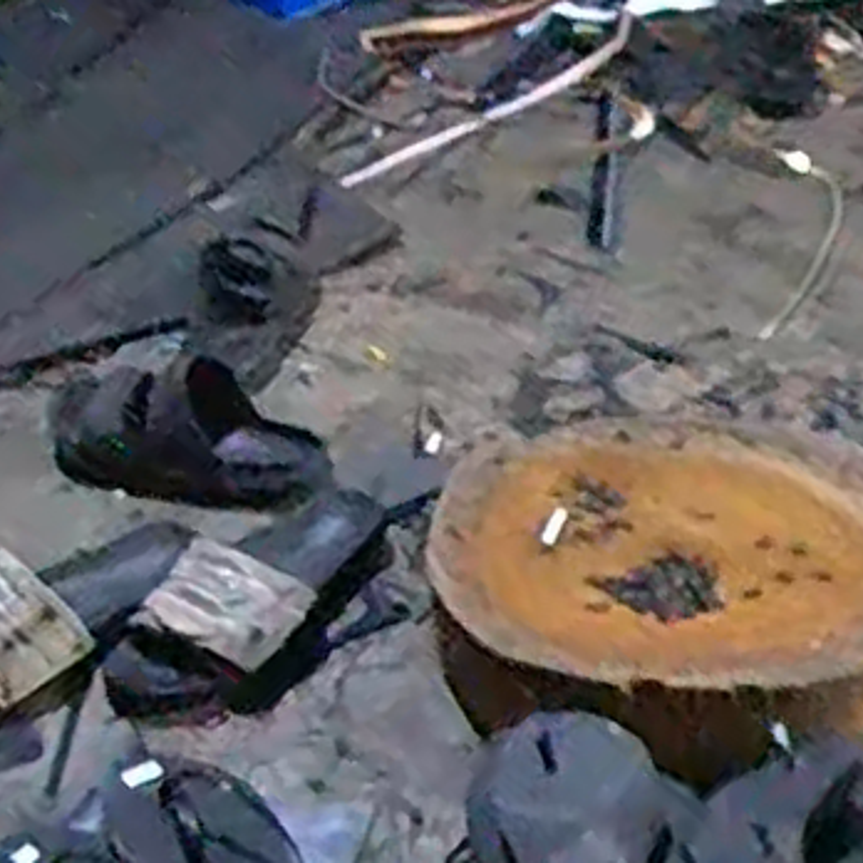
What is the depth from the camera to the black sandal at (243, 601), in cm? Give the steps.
Opposite edges: (349, 489), (152, 726)
True span across the line of sight ≈ 23.0 cm
Span in the image = √((349 - 152)² + (726 - 489)²) = 308 px
Focal length ≈ 1430 px
Depth = focal length · true span / span in the image = 1430 · 23.0 / 308 = 106.8 cm
